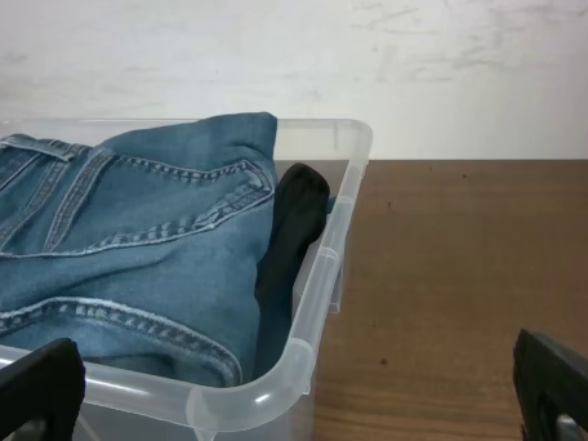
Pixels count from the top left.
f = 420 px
Q1. In your own frame, how far and which ways do you need to move to touch the container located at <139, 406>? No need to be exact. Use a full sentence.
A1. Head 0.05 m to the left, 0.04 m down and 0.02 m forward.

Q2. Relative to the gripper, how far over to the left or right is the jeans located at <88, 245>? No need to be exact. Tell me briefly.
A2. I'd say 0.11 m to the left.

Q3. find the forward offset of the black garment located at <303, 191> from the fingertips along the gripper's axis
No need to be exact. Tell me briefly.
A3. 0.19 m forward.

